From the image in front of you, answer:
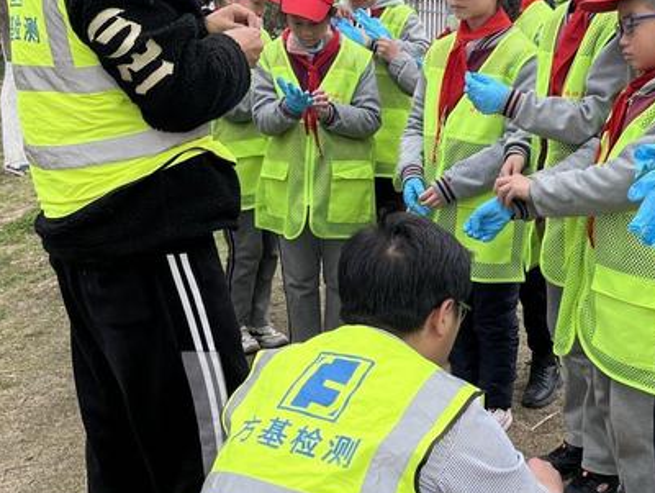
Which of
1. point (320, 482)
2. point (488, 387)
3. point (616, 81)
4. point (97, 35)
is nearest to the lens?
point (320, 482)

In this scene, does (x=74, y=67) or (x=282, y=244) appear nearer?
(x=74, y=67)

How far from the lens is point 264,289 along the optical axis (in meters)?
5.15

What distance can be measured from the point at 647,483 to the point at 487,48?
168 cm

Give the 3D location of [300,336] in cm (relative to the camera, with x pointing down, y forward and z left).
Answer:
(40, 454, 11)

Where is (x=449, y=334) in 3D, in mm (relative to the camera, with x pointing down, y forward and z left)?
(177, 2029, -246)

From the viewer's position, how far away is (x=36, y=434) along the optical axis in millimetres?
4193

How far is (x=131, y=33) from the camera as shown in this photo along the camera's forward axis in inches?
93.9

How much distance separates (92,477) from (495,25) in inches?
81.9

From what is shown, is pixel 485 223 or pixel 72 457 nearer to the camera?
pixel 485 223

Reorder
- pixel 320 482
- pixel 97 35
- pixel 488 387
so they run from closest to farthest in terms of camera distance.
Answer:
pixel 320 482 → pixel 97 35 → pixel 488 387

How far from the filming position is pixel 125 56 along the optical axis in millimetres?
2403

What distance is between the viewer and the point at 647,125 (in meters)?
2.69

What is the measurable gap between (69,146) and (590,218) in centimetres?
147

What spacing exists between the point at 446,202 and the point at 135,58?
1.57 metres

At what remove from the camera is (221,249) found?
21.1 feet

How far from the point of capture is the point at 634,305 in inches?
106

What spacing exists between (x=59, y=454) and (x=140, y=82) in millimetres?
2019

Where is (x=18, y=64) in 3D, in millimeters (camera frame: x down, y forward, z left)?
(-441, 2558, 736)

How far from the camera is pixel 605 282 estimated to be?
9.21ft

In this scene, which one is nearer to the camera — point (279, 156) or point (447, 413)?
point (447, 413)

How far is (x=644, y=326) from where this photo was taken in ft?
8.73

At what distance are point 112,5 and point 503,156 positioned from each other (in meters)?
1.62
